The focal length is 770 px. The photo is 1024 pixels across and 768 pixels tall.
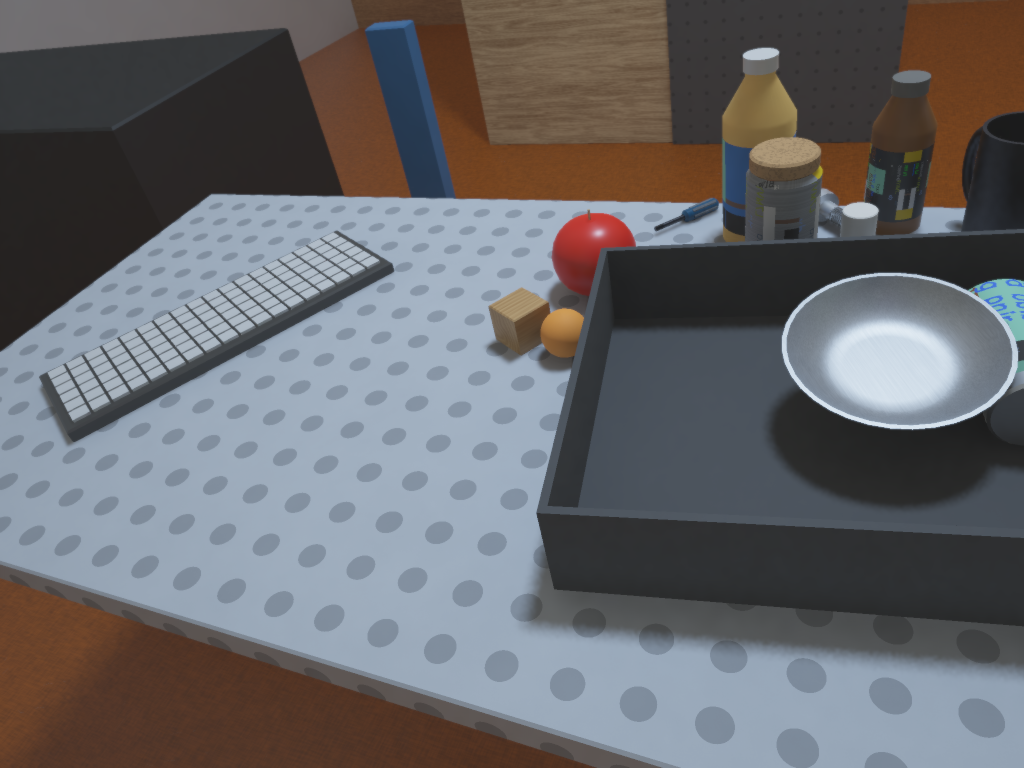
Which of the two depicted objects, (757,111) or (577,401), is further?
(757,111)

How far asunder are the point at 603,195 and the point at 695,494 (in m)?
2.125

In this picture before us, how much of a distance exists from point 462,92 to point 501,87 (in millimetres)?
791

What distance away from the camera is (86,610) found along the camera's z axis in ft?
5.071

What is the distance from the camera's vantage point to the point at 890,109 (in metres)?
0.684

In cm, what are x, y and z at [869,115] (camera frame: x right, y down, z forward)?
(112.8, -84.7, 243.8)

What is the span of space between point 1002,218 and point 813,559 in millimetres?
400

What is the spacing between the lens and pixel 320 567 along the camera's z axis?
54.8 cm

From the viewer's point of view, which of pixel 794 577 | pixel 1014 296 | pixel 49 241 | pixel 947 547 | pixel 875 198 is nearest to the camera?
pixel 947 547

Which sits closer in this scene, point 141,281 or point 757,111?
point 757,111

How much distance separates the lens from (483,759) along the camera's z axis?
1.175 m

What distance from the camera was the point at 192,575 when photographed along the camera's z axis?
56.4 cm

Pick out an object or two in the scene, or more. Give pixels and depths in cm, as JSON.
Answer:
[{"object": "mug", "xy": [995, 175], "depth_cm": 62.9}, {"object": "bottle", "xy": [901, 155], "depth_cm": 69.1}]

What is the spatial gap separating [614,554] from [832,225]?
482 mm

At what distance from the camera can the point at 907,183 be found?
0.706 meters

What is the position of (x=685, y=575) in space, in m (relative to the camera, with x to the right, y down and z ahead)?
(0.103, 0.114, 0.461)

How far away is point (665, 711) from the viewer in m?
0.425

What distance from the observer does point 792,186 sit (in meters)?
0.635
